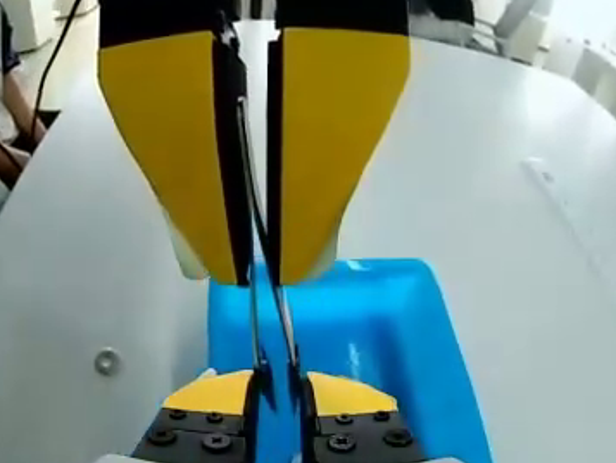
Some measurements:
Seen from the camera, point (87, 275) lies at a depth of 0.219 metres.
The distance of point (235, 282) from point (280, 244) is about 0.012 metres.
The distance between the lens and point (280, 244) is 0.067 metres.
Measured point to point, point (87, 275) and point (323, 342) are 0.165 metres apart.
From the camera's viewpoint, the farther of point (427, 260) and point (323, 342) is point (427, 260).
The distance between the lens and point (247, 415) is 0.082 metres.
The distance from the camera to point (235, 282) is 0.070 metres.
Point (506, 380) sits 0.209 metres from the camera.
